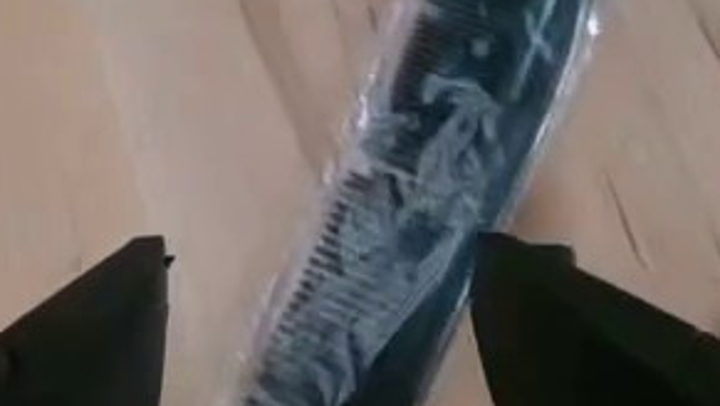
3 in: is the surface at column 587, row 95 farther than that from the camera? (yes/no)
Yes.
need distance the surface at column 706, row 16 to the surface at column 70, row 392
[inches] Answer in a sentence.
The distance of the surface at column 706, row 16 from the surface at column 70, row 392 is about 5.3 in.
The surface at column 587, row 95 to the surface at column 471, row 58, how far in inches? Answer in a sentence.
The actual distance between the surface at column 587, row 95 and the surface at column 471, row 58 is close to 0.9 in.
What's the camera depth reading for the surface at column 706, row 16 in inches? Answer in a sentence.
Along the camera's viewing axis, the surface at column 706, row 16 is 6.1 in out.
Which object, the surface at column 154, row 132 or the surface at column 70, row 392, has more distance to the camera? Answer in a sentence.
Given the surface at column 154, row 132 and the surface at column 70, row 392, the farther one from the lens is the surface at column 154, row 132.
